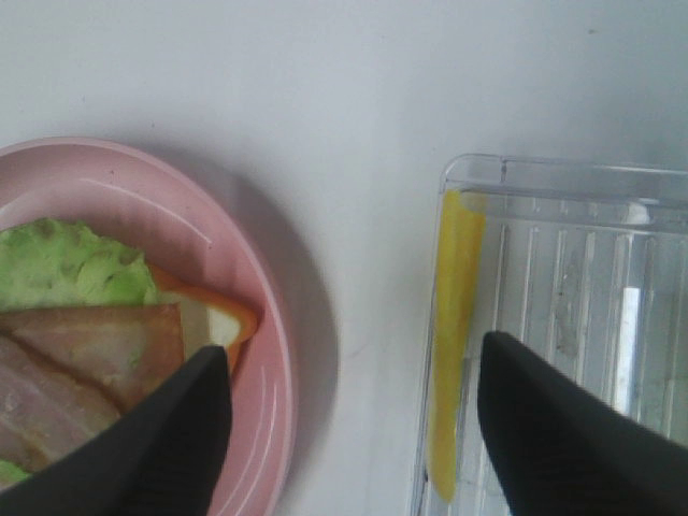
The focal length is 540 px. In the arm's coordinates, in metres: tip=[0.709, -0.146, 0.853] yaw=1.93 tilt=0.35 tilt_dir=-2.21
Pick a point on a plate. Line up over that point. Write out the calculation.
Plate: pixel (134, 199)
Going straight down, the gripper lands at: (389, 291)
Offset right in the picture ≈ -0.117 m
Offset up in the picture ≈ 0.039 m
Picture right, in the arm's axes = (cos(yaw), sin(yaw)) = (cos(1.93), sin(1.93)) = (-0.352, 0.936)
Picture up, in the arm's axes = (-sin(yaw), cos(yaw)) = (-0.936, -0.352)
Move = offset right · picture right + offset up · picture up = -0.117 · (-0.352, 0.936) + 0.039 · (-0.936, -0.352) = (0.005, -0.123) m
Target = tip + move = (0.709, -0.146) + (0.005, -0.123) = (0.714, -0.269) m
Distance to move = √(0.005² + (-0.123)²) = 0.123 m
Already lined up (within 0.02 m)? 0.123 ≥ 0.02, so no
